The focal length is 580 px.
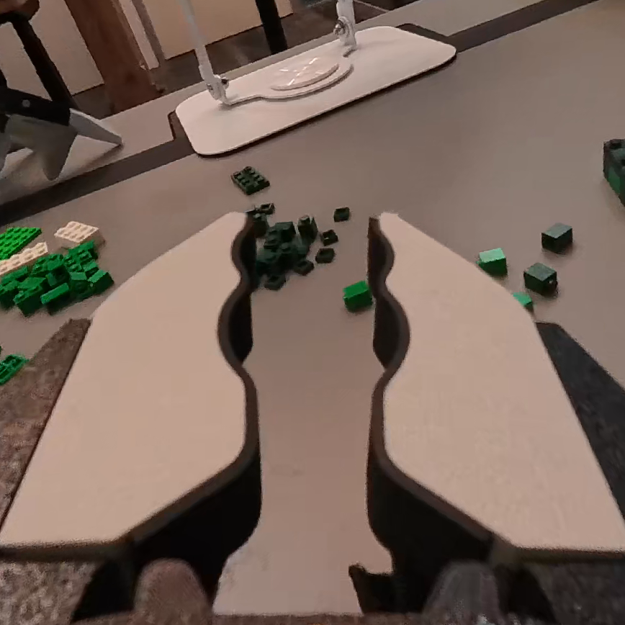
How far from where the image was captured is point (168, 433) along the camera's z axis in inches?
3.02

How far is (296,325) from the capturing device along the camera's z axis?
25.7 cm

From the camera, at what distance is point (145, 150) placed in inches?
18.87

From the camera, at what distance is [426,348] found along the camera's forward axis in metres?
0.090

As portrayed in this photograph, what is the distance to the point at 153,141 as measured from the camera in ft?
1.601

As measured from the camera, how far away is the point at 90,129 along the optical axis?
1.565 ft

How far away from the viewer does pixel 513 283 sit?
0.239 m

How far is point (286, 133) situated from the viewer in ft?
1.395

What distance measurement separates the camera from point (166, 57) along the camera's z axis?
3569 mm
